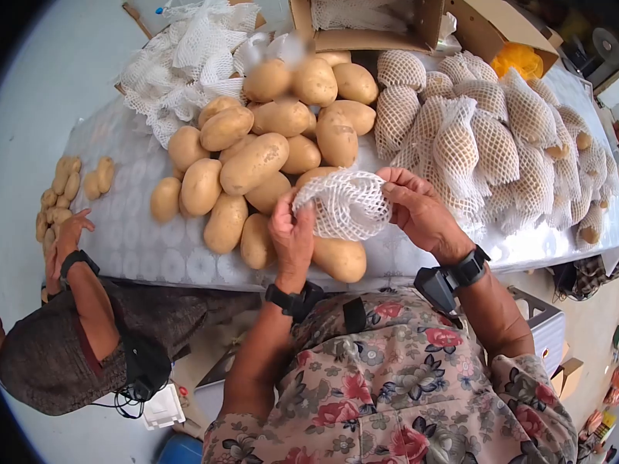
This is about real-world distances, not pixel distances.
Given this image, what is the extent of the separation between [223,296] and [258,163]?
65.3 cm

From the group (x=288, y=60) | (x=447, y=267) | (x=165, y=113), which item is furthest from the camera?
(x=165, y=113)

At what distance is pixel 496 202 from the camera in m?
0.319

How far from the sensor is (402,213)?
0.301 meters

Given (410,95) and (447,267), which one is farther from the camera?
(410,95)

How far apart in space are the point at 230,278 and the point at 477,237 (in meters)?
0.479

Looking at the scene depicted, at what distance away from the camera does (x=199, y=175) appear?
0.345m

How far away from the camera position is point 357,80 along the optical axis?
1.217 feet

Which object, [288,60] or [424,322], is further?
[288,60]

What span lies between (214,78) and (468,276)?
0.537 meters

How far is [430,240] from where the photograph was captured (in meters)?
0.260

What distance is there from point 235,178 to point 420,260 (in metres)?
0.330

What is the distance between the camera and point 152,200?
1.335ft

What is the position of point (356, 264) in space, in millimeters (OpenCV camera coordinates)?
(65, 46, 327)

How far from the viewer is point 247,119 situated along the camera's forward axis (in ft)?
1.093

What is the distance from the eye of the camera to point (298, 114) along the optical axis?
0.332 m

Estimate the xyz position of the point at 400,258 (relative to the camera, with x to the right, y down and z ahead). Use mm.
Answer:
(155, 45, 384)

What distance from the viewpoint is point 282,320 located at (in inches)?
12.76

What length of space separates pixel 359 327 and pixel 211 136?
35.5 cm

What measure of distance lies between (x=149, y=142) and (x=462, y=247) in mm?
696

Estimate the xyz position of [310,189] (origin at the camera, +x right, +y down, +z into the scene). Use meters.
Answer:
(0.000, -0.052, 0.294)

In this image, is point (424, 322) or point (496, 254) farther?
point (496, 254)

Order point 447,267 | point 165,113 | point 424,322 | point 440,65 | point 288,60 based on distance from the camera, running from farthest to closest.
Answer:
point 165,113 > point 440,65 > point 288,60 > point 424,322 > point 447,267
